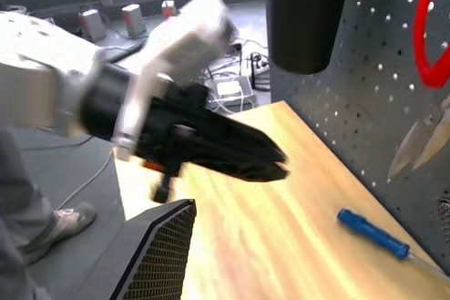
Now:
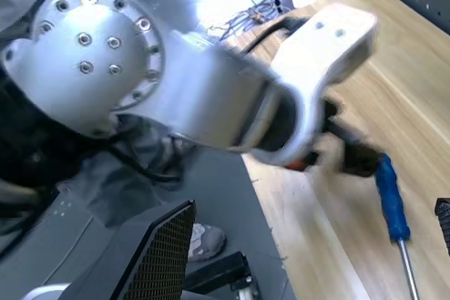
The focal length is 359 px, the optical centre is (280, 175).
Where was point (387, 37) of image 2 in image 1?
[296, 164]
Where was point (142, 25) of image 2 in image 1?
moved
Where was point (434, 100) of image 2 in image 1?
[334, 237]
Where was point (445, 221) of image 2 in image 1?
on the gripper
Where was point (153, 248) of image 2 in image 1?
on the gripper
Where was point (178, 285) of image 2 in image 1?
on the gripper
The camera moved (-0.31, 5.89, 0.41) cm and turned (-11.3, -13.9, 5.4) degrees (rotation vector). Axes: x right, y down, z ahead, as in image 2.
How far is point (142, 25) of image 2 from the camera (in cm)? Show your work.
Same point in image 1: it moved, so can't triangulate
Depth by eye ≈ 16.8 cm
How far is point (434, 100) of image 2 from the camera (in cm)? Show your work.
Same point in image 1: (334, 237)
Lens distortion: small
With the camera's turn undone = (334, 237) rotated by (11.3, 13.9, -5.4) degrees = (430, 157)
Disparity in y = 157 − 100 = 57 px
Pixels from centre = 157 − 175 = -18 px
Depth = (focal length × move down − pixels from centre × move ahead) ÷ disparity = (359 × 5.89 − (-18) × 0.41) ÷ 57 = (2114.51 − (-7.38)) ÷ 57 = 2121.89 ÷ 57 = 37.2 cm
